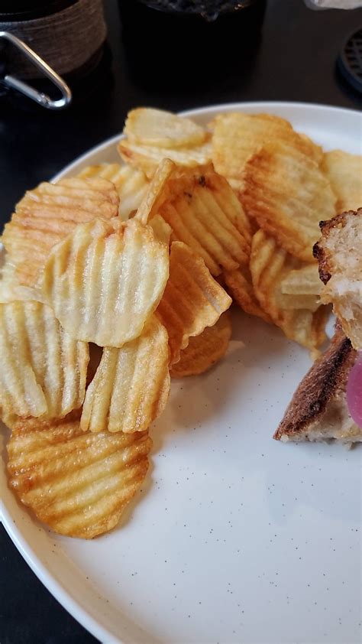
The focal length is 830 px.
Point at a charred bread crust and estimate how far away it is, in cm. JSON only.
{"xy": [319, 386], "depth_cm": 32.5}
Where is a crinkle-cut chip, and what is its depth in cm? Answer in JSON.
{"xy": [76, 474], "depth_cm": 30.8}
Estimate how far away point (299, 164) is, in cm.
36.5
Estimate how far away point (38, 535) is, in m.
0.300
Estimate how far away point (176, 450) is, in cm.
32.4
